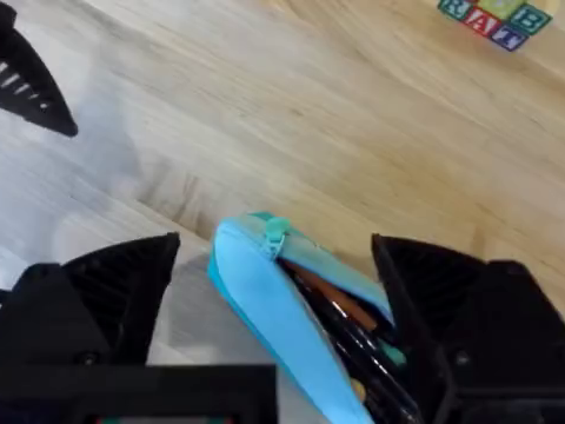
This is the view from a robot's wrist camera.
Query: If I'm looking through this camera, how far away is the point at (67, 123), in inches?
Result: 9.5 inches
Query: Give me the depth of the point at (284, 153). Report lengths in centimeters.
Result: 39.9 centimeters
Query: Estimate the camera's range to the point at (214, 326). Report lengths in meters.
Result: 0.368 meters
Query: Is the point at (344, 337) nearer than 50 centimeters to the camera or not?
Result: Yep
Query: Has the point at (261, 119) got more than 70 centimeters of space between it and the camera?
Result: Nope
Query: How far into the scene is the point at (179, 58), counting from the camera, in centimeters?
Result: 40.6 centimeters
